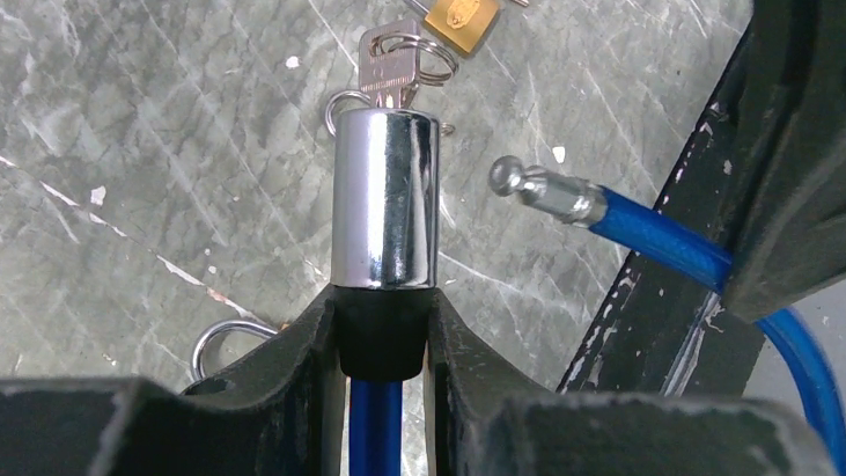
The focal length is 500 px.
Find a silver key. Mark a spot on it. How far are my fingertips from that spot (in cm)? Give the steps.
Where the fingertips would meet: pixel (390, 293), depth ≈ 14.9 cm
Silver key: pixel (385, 68), depth ≈ 11.7 cm
Forward = object depth − fingertip depth = 11.7 − 14.9 = -3.2 cm
Right of the fingertips ≈ 0.0 cm
Down from the fingertips ≈ -5.6 cm
Straight-line distance = √(forward² + right² + down²) = √((-3.2)² + 0.0² + (-5.6)²) = 6.4 cm
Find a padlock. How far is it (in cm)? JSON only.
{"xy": [461, 16], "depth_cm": 27.2}
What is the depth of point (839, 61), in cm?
9.3
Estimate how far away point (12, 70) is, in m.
0.221
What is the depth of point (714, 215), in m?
0.328
